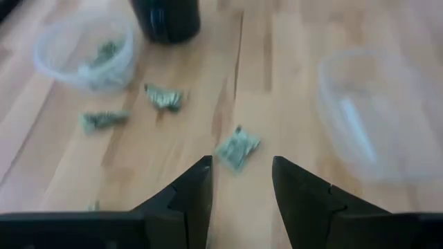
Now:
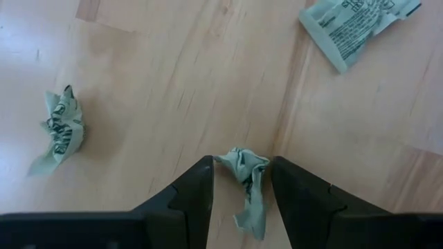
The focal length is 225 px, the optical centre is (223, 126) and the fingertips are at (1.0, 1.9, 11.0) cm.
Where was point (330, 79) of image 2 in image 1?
[232, 179]
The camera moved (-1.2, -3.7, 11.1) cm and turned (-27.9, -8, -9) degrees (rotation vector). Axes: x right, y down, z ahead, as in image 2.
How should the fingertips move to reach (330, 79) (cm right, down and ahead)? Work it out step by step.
Match in image 1: (232, 179)
Lens distortion: small
Without the rotation = (232, 179) rotated by (27.9, 8, 9) degrees = (265, 71)
Disparity in x = 265 − 330 = -65 px
Pixels from centre = 265 − 223 = 42 px
Depth = (focal length × move right − pixels from centre × move ahead) ÷ disparity = (225 × (-1.2) − 42 × 11.1) ÷ (-65) = (-270 − 466.2) ÷ (-65) = -736.2 ÷ (-65) = 11.3 cm
Right of the camera = (x − centre x) × depth ÷ focal length = (330 − 223) × 11.3 ÷ 225 = 5.4 cm
Down from the camera = (y − centre y) × depth ÷ focal length = (79 − 126) × 11.3 ÷ 225 = -2.4 cm
Offset = (right, down, depth) − fingertips = (5.4, -2.4, 11.3) − (1.0, 1.9, 11.0) = (4.4, -4.3, 0.3) cm
If I closed now, would that point be between the fingertips? no
